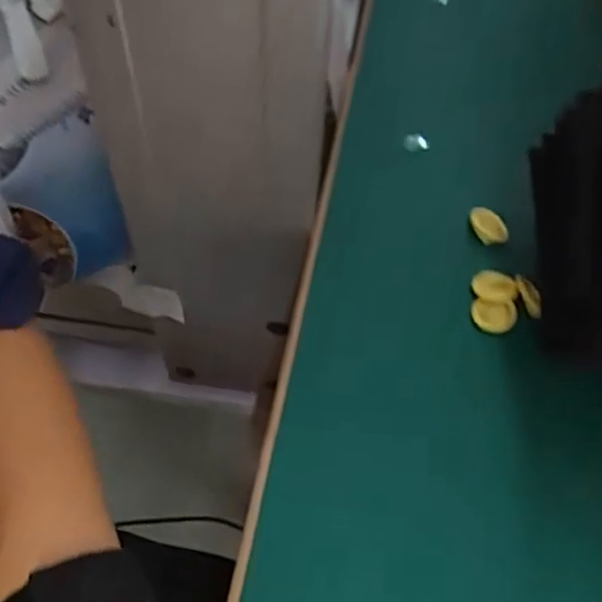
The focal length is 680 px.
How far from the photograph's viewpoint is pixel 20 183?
0.352 metres

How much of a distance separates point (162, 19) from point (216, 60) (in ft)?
0.118

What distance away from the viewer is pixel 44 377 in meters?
0.300

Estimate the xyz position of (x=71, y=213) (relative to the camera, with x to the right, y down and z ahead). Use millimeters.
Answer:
(-126, -48, 368)

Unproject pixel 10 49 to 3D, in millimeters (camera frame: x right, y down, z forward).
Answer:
(-199, -172, 454)

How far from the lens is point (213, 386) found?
51.5 centimetres

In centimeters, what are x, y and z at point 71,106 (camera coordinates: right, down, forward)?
(-12.5, -10.6, 36.4)

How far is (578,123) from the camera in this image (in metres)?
0.289

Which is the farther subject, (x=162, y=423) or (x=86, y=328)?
(x=162, y=423)

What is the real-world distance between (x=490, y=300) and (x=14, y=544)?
0.227 metres

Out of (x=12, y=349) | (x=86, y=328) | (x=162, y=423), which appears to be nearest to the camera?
(x=12, y=349)

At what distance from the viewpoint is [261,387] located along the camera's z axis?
504mm

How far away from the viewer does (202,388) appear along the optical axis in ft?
1.713

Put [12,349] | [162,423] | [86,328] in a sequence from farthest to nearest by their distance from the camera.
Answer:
[162,423] > [86,328] > [12,349]

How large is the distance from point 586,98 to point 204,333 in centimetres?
30.7

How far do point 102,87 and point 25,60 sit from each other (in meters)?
0.182

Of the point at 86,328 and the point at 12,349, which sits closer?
the point at 12,349

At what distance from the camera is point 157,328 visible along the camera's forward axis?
511mm

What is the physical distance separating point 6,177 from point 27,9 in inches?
7.20

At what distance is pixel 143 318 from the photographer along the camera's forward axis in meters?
0.507

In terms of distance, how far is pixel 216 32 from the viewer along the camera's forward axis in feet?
1.135

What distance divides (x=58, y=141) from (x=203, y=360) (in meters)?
0.208
